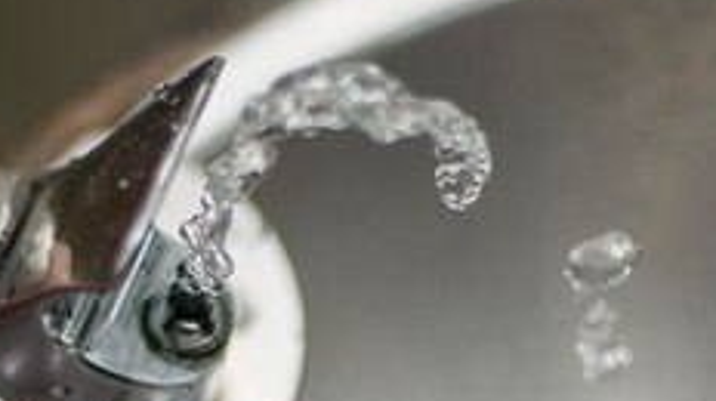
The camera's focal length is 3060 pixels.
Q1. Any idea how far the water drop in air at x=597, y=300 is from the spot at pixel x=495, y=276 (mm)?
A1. Around 23 mm

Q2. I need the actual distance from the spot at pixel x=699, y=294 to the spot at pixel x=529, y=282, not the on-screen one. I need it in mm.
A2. Around 37 mm

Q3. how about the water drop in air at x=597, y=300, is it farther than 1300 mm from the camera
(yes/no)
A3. No

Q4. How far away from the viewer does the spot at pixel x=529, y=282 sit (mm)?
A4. Around 666 mm

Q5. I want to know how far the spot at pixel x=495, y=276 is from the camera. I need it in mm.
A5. Around 667 mm

